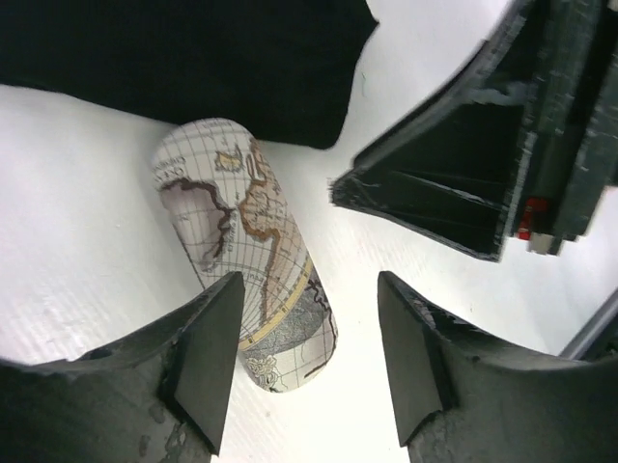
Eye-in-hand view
(1) Say how far the map-printed case near column 246, row 252 is from pixel column 106, row 41.
Solution: 0.122 m.
(2) From the viewpoint of this shot, is pixel column 488, row 338 under 0.044 m away?
Solution: No.
(3) What distance separates pixel column 421, row 324 from the camera?
Solution: 0.091 m.
(4) Length of the straight line joining pixel column 98, row 286 and pixel column 332, row 413?
Solution: 0.168 m.
(5) What's the additional depth of pixel column 332, row 413 compared with pixel column 98, row 286?
Solution: 0.058 m.
(6) How much distance separates the camera from the map-printed case near column 246, row 252?
Solution: 0.191 m.
